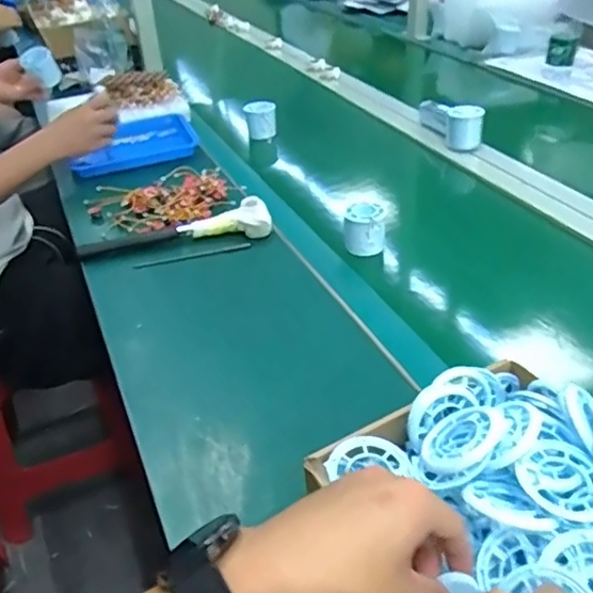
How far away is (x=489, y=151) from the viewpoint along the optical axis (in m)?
1.041

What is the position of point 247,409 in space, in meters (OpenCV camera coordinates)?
(-0.071, 0.164, 0.907)

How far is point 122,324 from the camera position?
0.804 metres

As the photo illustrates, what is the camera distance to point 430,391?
444 millimetres

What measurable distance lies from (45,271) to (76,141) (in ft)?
0.833

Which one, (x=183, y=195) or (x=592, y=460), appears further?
(x=183, y=195)

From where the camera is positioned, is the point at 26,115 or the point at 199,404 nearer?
the point at 199,404

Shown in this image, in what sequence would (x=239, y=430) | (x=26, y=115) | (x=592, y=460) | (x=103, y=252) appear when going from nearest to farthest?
(x=592, y=460) → (x=103, y=252) → (x=239, y=430) → (x=26, y=115)

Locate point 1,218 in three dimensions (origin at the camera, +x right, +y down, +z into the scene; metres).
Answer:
(-0.521, -0.139, 1.101)

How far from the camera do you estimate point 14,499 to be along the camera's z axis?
54.67 inches

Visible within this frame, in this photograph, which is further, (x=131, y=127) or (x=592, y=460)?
(x=131, y=127)

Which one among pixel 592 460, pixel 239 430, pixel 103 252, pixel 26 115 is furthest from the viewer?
pixel 26 115

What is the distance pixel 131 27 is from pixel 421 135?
0.690 m

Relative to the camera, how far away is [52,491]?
55.91 inches

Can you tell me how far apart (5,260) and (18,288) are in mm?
55

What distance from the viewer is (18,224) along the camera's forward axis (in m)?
1.119

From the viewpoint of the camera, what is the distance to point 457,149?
1045 millimetres

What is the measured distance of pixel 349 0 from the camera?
6.692 feet

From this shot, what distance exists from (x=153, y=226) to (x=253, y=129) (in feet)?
1.205

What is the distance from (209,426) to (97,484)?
0.693 meters

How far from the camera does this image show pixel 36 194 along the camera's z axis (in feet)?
5.379

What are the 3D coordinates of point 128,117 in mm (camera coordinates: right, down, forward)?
(-313, -333, 1160)

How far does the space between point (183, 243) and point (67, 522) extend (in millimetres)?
936
